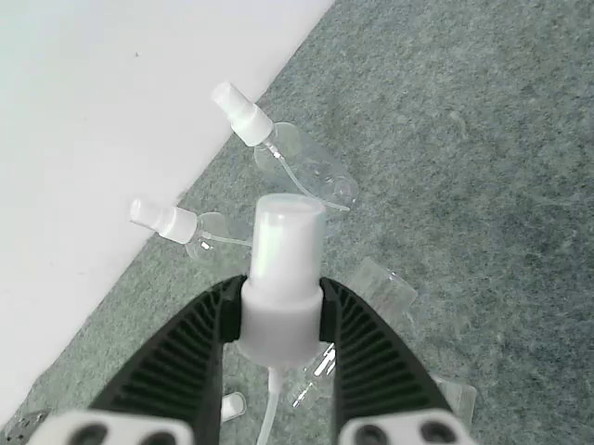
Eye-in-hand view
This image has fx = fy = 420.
What's the distance from my viewpoint to the spot at 280,74 (cm)? Answer: 42.5
Does the spot at 484,165 fall at a range of less than 55 cm from the camera? Write 1 for yes and 0 for no. Answer: 1
distance the spot at 218,146 and the spot at 342,368
(in cm) Answer: 41.0
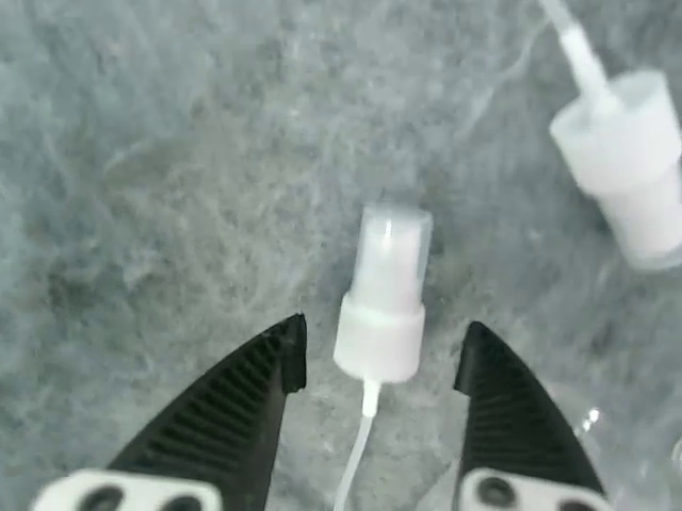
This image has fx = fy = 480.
What's the distance from my viewpoint to the spot at 522,352 (cm)? Answer: 14.1
Does the spot at 601,284 fall at a range of less than 30 cm from the camera? Write 1 for yes and 0 for no. Answer: 1
distance the spot at 601,284 and the spot at 368,338
(in cm) Answer: 6.6
